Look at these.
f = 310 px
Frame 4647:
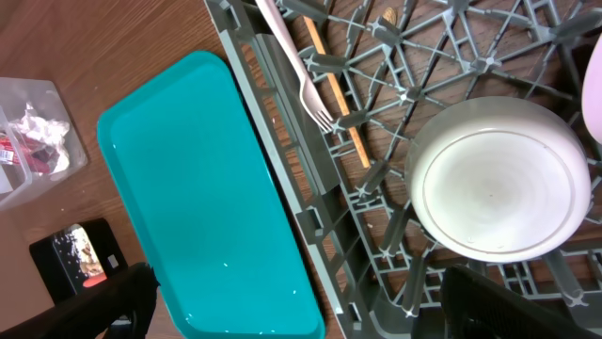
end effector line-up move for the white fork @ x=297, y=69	left 3 mm / up 35 mm
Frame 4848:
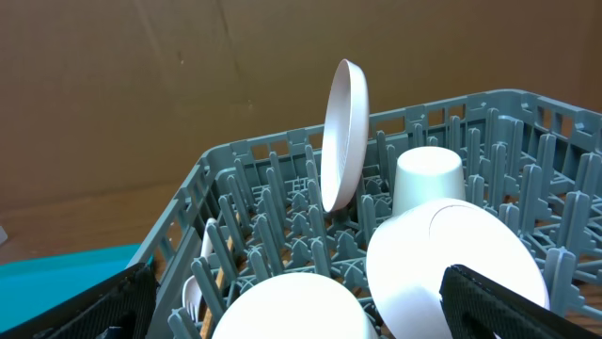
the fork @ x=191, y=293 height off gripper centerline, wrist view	down 182 mm
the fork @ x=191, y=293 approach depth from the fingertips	163 mm
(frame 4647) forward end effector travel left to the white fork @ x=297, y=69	235 mm
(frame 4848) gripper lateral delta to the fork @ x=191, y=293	left 114 mm
